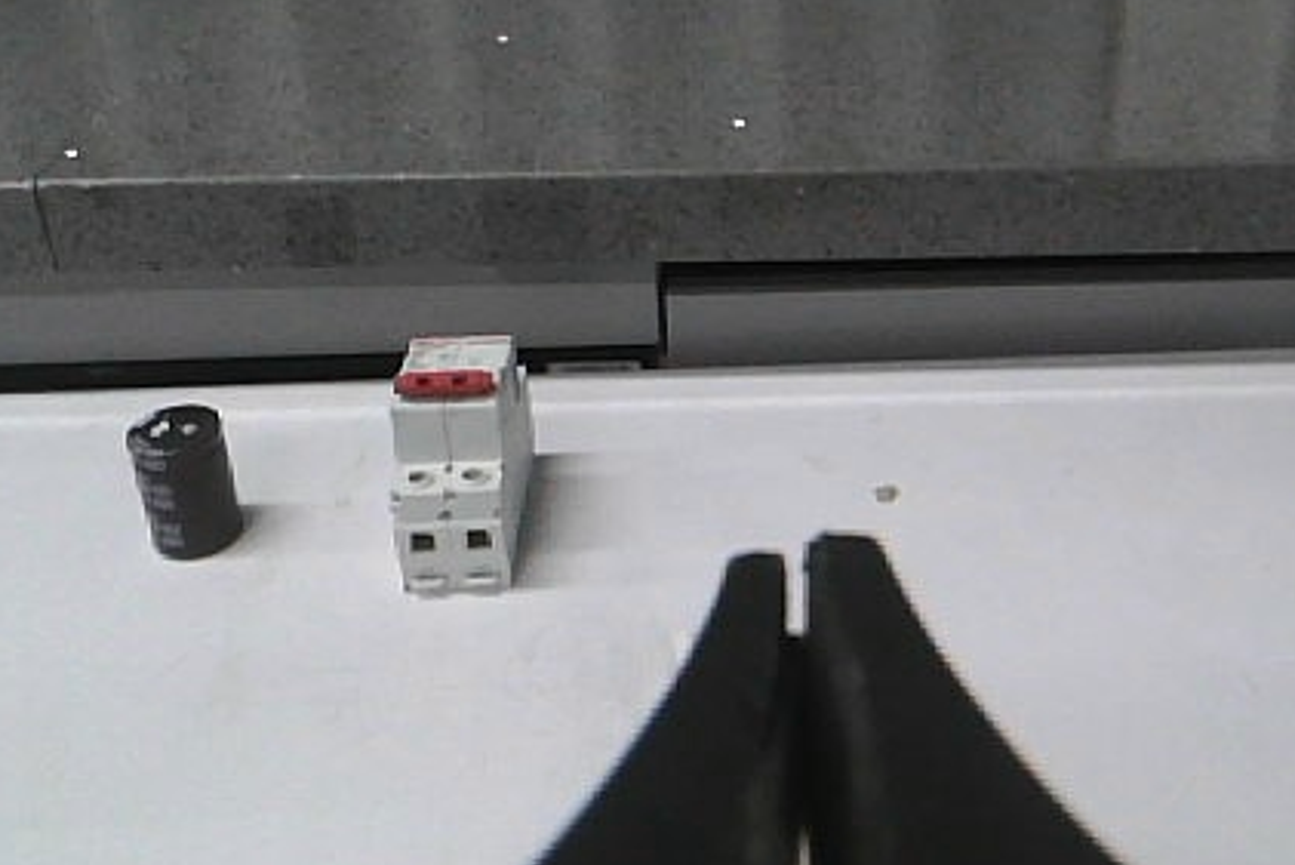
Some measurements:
- Which has the bigger maximum extent, the black cylinder or the breaker? Format: JSON
- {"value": "breaker"}
- I need the actual distance from the breaker located at (466,438) to the black cylinder located at (176,444), not the on-screen one. Give it in m. Format: JSON
- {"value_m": 0.097}
- Checking: how far is the black cylinder from my camera right now (m)? Format: JSON
- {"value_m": 0.503}
